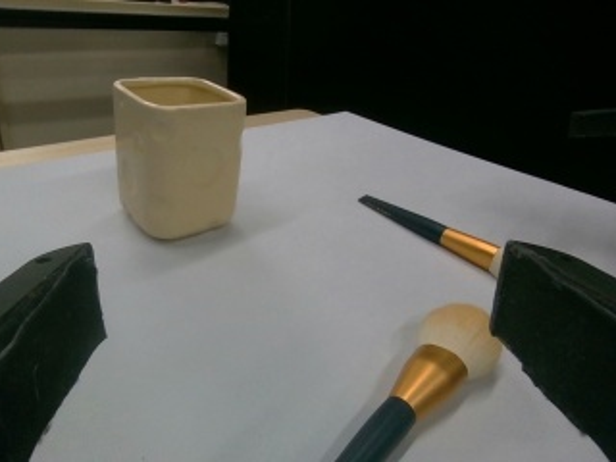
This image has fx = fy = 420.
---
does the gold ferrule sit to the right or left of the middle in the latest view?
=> right
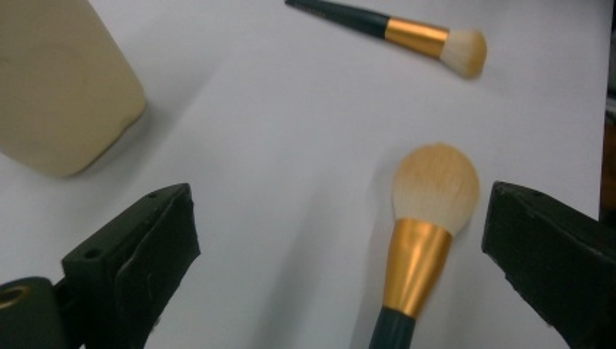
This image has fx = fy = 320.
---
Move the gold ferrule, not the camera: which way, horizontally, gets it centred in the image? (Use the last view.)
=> left
